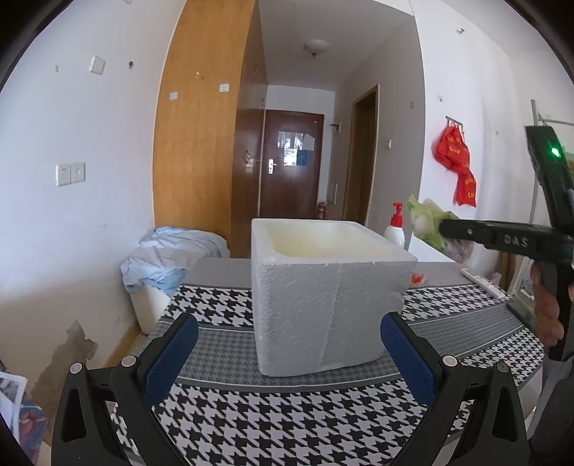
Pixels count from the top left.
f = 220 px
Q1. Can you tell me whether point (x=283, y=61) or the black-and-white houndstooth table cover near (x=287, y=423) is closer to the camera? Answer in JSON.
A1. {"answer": "black-and-white houndstooth table cover near (x=287, y=423)"}

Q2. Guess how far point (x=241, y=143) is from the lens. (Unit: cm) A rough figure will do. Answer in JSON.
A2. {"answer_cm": 151}

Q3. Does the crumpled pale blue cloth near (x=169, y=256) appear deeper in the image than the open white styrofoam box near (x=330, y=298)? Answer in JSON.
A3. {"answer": true}

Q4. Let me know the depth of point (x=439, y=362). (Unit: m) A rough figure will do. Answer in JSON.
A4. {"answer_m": 0.06}

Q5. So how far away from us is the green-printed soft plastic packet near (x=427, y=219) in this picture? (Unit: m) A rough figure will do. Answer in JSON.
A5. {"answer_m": 0.19}

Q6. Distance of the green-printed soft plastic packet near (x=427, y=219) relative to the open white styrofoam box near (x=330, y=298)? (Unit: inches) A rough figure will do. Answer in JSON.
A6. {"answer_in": 5}

